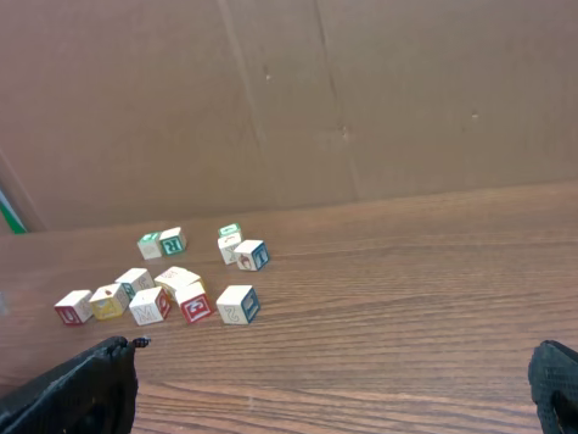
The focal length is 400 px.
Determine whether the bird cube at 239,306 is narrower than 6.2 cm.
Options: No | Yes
Yes
